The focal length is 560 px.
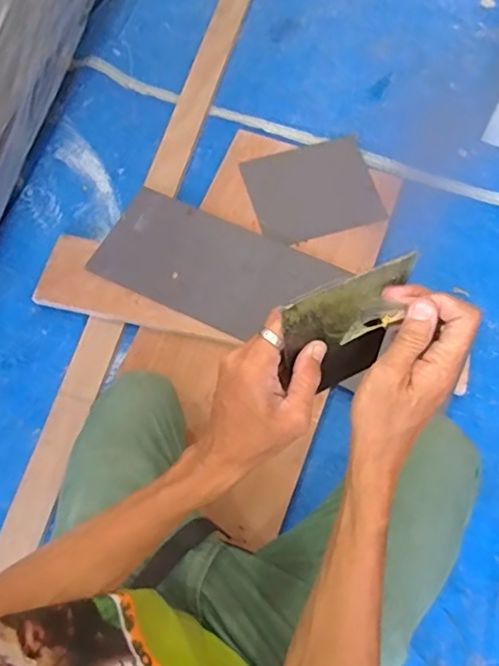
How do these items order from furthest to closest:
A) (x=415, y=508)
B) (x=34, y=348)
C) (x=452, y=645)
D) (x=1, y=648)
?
(x=34, y=348), (x=452, y=645), (x=415, y=508), (x=1, y=648)

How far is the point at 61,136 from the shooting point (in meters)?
1.135

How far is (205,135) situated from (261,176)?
0.160m

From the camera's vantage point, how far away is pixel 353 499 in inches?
15.30

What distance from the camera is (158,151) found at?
1.132 m

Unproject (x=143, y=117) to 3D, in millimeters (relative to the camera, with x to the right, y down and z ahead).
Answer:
(-220, -444, 1197)

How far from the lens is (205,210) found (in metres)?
1.057

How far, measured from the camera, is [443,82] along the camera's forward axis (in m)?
1.246

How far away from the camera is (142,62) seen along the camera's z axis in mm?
1251

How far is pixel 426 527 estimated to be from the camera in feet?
1.823

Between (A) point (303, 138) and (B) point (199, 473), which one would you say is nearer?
(B) point (199, 473)

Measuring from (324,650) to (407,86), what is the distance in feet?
3.860

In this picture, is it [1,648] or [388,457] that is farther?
[388,457]

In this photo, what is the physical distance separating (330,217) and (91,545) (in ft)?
2.626

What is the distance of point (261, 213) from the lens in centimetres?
106.0

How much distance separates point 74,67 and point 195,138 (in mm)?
308

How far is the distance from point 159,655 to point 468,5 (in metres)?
1.486

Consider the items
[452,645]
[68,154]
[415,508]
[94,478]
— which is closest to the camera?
[415,508]

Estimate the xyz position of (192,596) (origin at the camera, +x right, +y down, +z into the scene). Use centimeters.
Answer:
(-5.5, 25.1, 51.2)

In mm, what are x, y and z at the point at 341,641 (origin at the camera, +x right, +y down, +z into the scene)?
(65, 219, 376)

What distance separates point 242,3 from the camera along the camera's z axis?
133.0cm

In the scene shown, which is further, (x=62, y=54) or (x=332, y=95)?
(x=332, y=95)

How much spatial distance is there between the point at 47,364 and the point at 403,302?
72.2 centimetres
